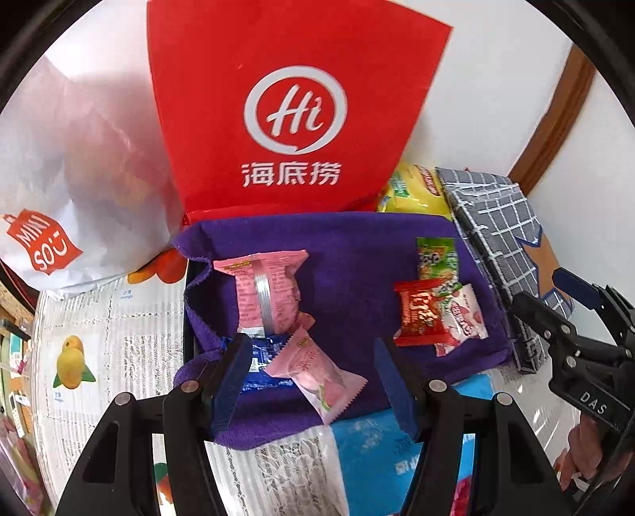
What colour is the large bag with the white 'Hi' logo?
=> Red
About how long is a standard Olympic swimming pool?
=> An Olympic swimming pool is 50 metres long.
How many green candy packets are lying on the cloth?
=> One
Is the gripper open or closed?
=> The gripper is open.
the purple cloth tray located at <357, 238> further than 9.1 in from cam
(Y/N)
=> Y
